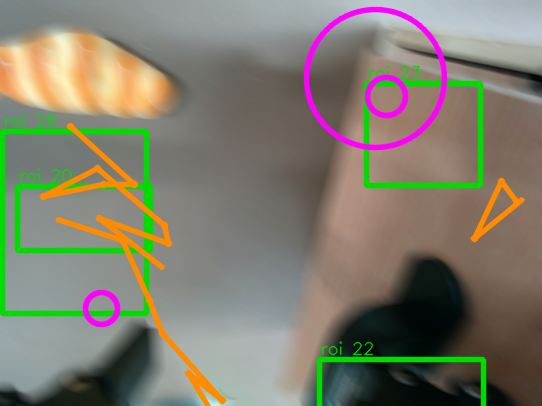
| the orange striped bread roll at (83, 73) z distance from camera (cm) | 24.8 |
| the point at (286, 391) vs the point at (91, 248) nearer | point at (286, 391) |
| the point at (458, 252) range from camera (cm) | 12.2 |
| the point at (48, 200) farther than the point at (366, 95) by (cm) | 14.3 |
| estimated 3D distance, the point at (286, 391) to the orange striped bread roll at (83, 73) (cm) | 29.7 |
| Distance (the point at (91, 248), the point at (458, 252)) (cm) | 37.2 |
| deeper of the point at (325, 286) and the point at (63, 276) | point at (63, 276) |
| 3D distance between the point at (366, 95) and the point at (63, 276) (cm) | 38.4 |
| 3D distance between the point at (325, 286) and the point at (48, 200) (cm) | 29.1 |
